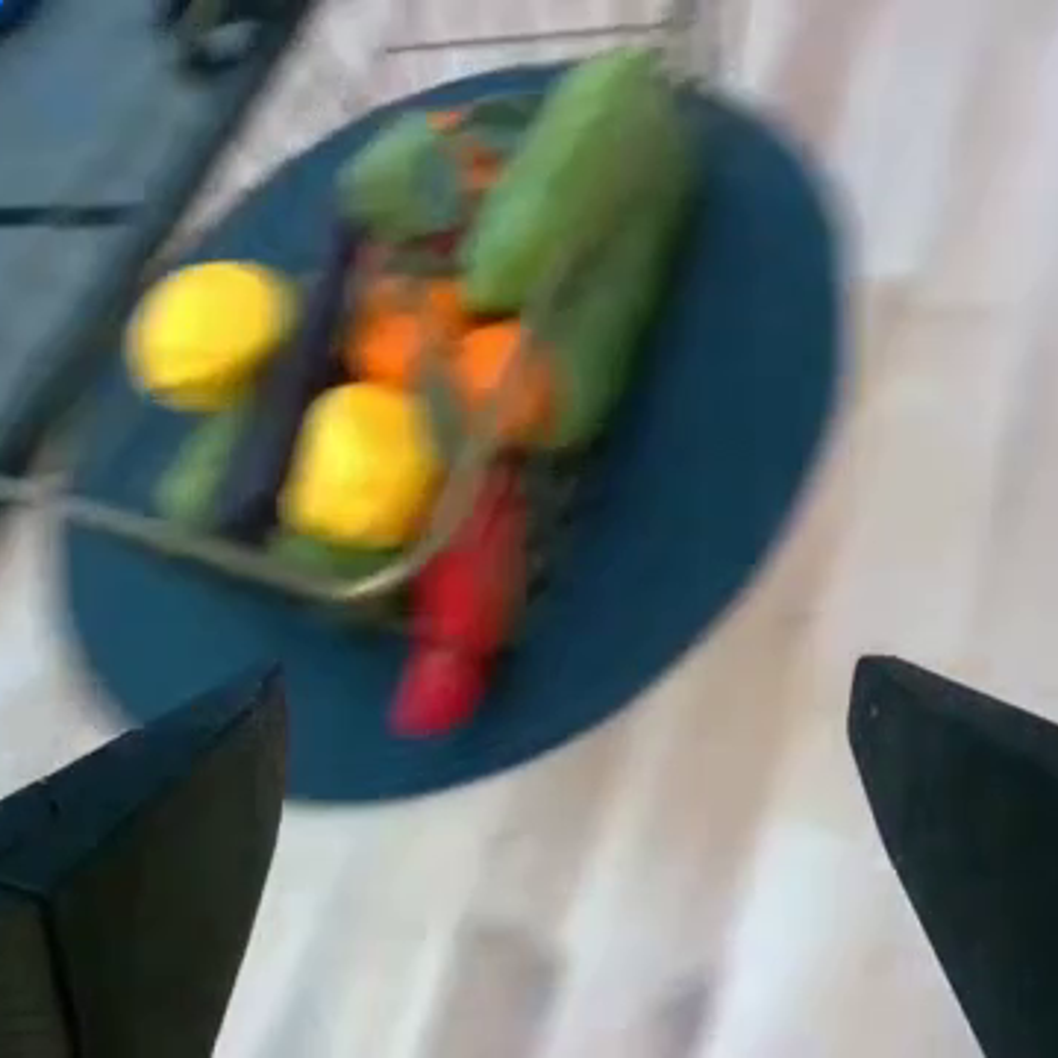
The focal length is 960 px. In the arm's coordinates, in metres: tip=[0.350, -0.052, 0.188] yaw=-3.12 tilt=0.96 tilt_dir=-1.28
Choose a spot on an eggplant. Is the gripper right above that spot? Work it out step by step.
Eggplant: pixel (307, 368)
Going straight down, the gripper lands at: (773, 954)
Offset right in the picture ~ -0.137 m
Offset up in the picture ~ 0.209 m
Picture right, in the arm's axes = (cos(yaw), sin(yaw)) = (cos(-3.12), sin(-3.12)) = (-1.000, -0.022)
Picture up, in the arm's axes = (-sin(yaw), cos(yaw)) = (0.022, -1.000)
Move = offset right * picture right + offset up * picture up = -0.137 * (-1.000, -0.022) + 0.209 * (0.022, -1.000) = (0.142, -0.206) m
Target = tip + move = (0.350, -0.052) + (0.142, -0.206) = (0.492, -0.258) m
Length of the move = sqrt(0.142**2 + (-0.206)**2) = 0.250 m
Lined up (within 0.02 m)? 0.250 >= 0.02, so no
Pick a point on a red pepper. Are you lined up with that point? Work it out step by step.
Red pepper: pixel (468, 586)
Going straight down, the gripper lands at: (773, 954)
Offset right in the picture ~ -0.078 m
Offset up in the picture ~ 0.114 m
Picture right, in the arm's axes = (cos(yaw), sin(yaw)) = (cos(-3.12), sin(-3.12)) = (-1.000, -0.022)
Picture up, in the arm's axes = (-sin(yaw), cos(yaw)) = (0.022, -1.000)
Move = offset right * picture right + offset up * picture up = -0.078 * (-1.000, -0.022) + 0.114 * (0.022, -1.000) = (0.081, -0.112) m
Target = tip + move = (0.350, -0.052) + (0.081, -0.112) = (0.431, -0.164) m
Length of the move = sqrt(0.081**2 + (-0.112)**2) = 0.138 m
Lined up (within 0.02 m)? 0.138 >= 0.02, so no
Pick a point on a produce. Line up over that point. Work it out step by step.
Produce: pixel (365, 468)
Going straight down, the gripper lands at: (773, 954)
Offset right in the picture ~ -0.099 m
Offset up in the picture ~ 0.142 m
Picture right, in the arm's axes = (cos(yaw), sin(yaw)) = (cos(-3.12), sin(-3.12)) = (-1.000, -0.022)
Picture up, in the arm's axes = (-sin(yaw), cos(yaw)) = (0.022, -1.000)
Move = offset right * picture right + offset up * picture up = -0.099 * (-1.000, -0.022) + 0.142 * (0.022, -1.000) = (0.102, -0.140) m
Target = tip + move = (0.350, -0.052) + (0.102, -0.140) = (0.452, -0.192) m
Length of the move = sqrt(0.102**2 + (-0.140)**2) = 0.173 m
Lined up already (within 0.02 m)? 0.173 >= 0.02, so no
